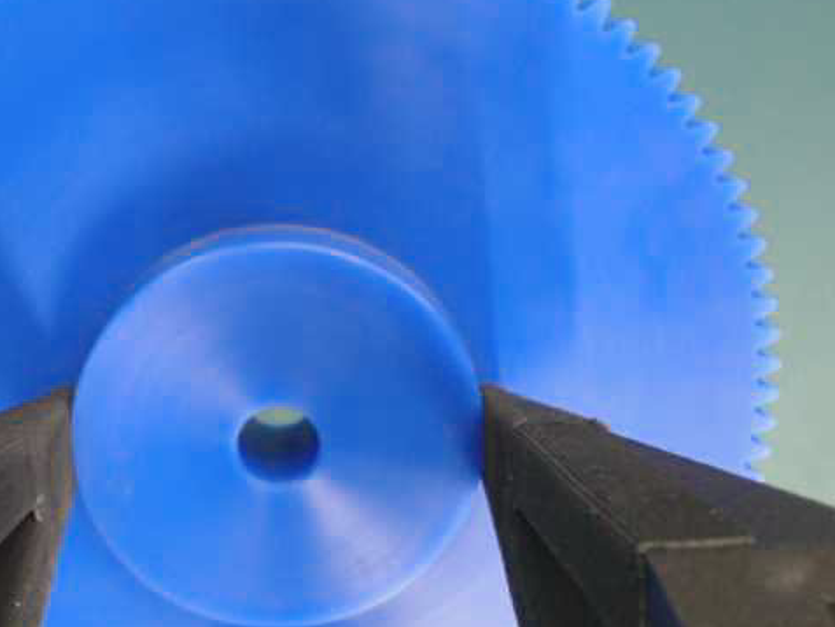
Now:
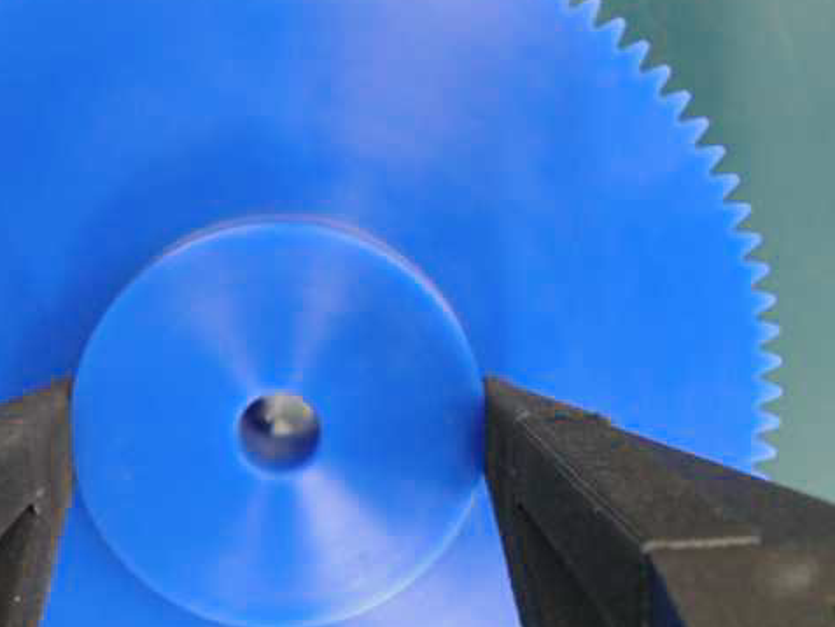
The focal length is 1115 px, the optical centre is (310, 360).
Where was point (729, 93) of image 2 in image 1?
out of view
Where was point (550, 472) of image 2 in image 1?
on the gripper
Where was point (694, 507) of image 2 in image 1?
on the gripper
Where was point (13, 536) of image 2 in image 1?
on the gripper
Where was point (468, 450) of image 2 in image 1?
moved
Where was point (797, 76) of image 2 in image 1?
out of view
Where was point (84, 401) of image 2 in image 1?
moved
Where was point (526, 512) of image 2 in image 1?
on the gripper
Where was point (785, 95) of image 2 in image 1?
out of view
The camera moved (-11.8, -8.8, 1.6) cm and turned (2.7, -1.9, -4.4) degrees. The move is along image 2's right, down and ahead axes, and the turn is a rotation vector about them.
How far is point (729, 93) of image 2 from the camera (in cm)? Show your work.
Same point in image 1: out of view, so can't triangulate
Estimated depth ≈ 24.1 cm
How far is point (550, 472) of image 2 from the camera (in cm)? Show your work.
Same point in image 1: it moves with the camera, so can't triangulate
Estimated depth ≈ 12.9 cm
